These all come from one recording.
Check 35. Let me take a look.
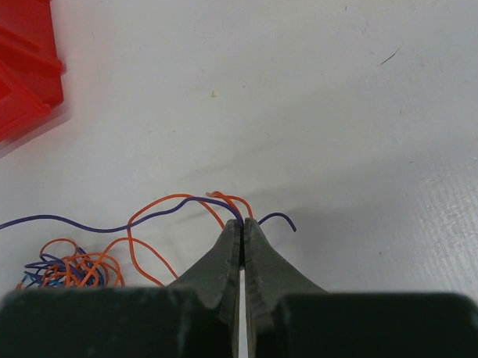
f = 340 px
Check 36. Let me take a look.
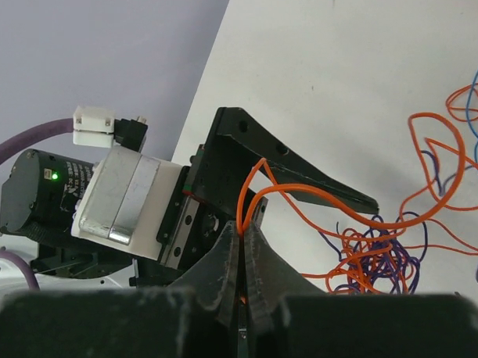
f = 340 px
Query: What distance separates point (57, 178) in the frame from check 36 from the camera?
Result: 9 inches.
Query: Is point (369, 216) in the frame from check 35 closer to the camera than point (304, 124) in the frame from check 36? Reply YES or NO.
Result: YES.
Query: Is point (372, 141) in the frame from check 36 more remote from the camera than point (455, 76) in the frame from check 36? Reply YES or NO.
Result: YES.
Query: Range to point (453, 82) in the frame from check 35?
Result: 7 inches.
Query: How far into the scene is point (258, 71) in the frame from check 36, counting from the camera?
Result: 21 inches.
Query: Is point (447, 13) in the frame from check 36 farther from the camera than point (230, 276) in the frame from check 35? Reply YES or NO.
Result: YES.
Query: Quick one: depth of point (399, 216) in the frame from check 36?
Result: 14 inches.
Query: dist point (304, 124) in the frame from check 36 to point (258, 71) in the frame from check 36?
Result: 6 inches.
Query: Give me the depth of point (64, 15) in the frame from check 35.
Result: 14 inches.
